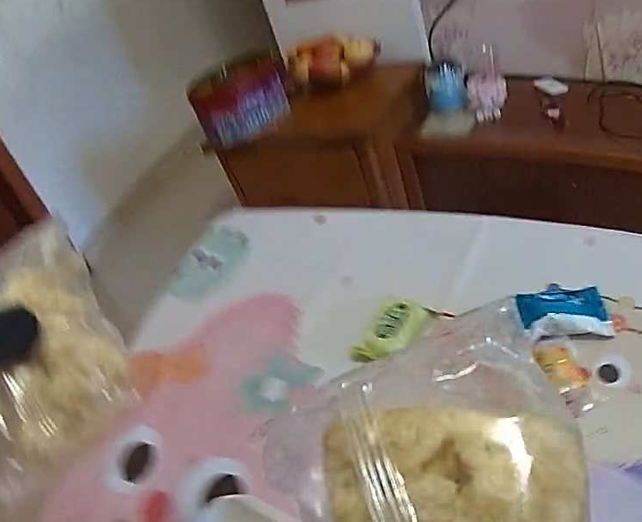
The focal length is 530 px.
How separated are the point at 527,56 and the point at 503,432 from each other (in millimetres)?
1516

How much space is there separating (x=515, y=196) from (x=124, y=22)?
2009 millimetres

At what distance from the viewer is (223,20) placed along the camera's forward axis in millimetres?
2740

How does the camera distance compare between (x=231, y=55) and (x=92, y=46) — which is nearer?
(x=92, y=46)

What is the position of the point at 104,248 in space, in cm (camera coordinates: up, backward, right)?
(10.9, -228.4, -98.8)

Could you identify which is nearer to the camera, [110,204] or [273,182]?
[273,182]

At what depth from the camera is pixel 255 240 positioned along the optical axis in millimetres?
627

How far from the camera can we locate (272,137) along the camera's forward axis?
4.244ft

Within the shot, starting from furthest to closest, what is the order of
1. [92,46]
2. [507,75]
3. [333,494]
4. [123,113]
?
[123,113] > [92,46] > [507,75] > [333,494]

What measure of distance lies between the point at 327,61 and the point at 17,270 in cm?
125.9

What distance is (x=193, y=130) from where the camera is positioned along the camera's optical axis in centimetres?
272.3

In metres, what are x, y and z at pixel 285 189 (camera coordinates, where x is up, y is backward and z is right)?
(0.192, -1.410, -0.099)

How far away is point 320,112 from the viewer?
4.284 feet

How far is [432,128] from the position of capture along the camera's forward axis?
4.289ft

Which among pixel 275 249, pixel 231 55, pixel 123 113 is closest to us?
pixel 275 249

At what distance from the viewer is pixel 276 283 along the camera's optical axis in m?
0.552

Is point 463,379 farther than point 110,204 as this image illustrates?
No

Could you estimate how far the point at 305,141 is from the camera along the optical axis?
1.261m

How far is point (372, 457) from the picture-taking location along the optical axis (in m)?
0.096

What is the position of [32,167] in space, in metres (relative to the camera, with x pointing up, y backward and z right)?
(0.465, -1.997, -1.232)

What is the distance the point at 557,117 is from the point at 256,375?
1061 millimetres

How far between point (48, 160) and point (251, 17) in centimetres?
147.0

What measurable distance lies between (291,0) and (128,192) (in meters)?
1.337
